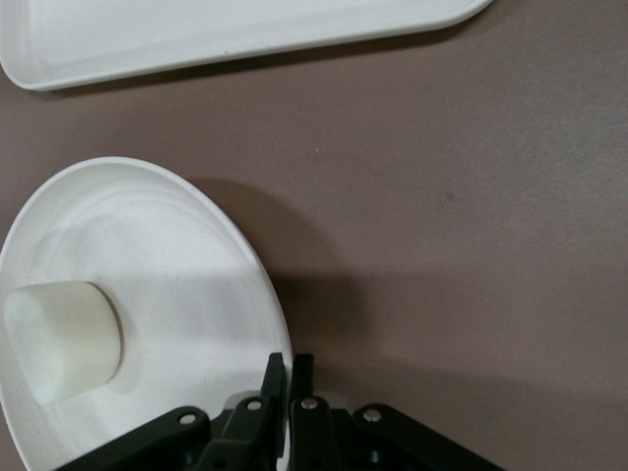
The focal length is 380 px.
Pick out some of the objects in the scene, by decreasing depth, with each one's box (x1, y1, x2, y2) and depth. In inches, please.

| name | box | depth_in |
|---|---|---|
| white rectangular tray | [0, 0, 492, 90] | 9.1 |
| white round plate | [0, 157, 291, 471] | 7.4 |
| white cylindrical block | [4, 281, 121, 404] | 7.3 |

